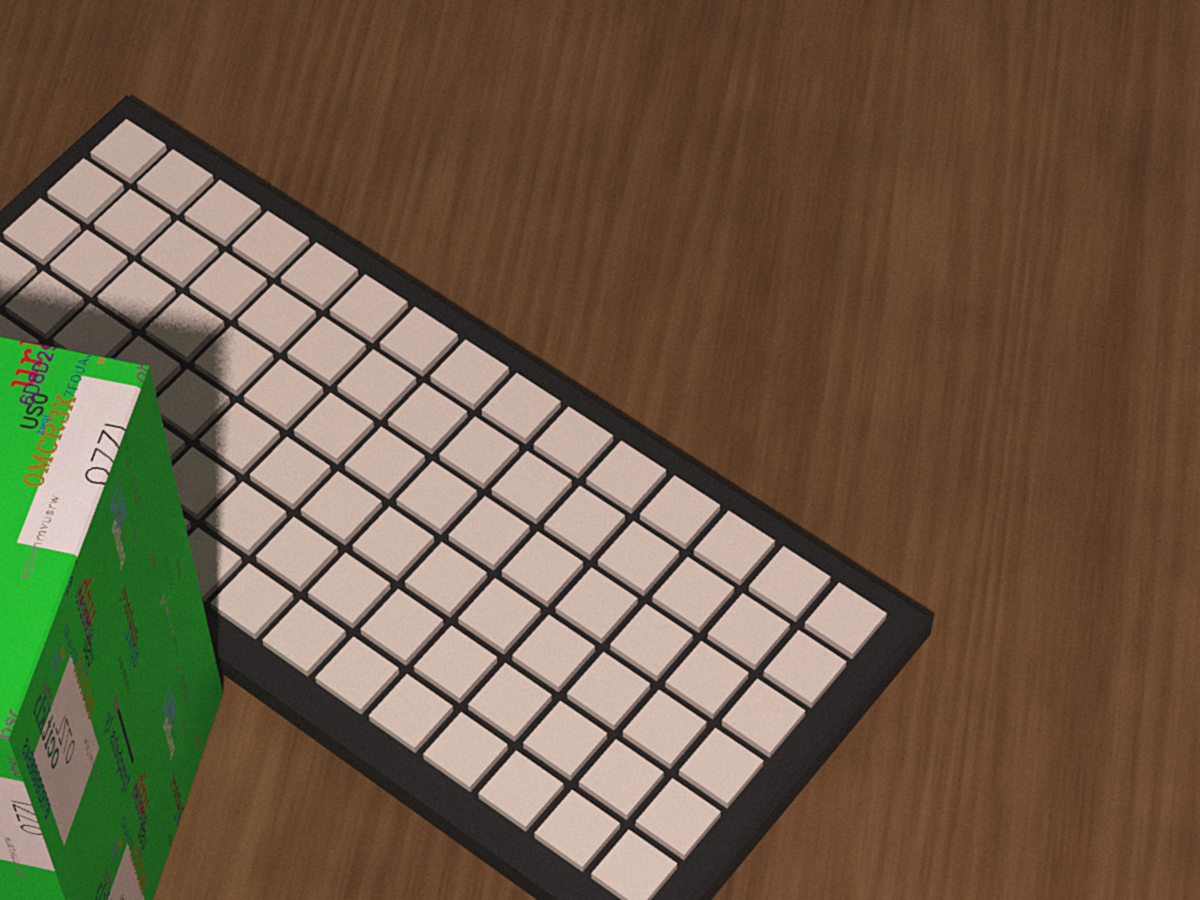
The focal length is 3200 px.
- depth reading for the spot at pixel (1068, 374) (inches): 37.0
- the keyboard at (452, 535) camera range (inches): 35.1
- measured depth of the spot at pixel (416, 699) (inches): 34.0
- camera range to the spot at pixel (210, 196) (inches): 37.6
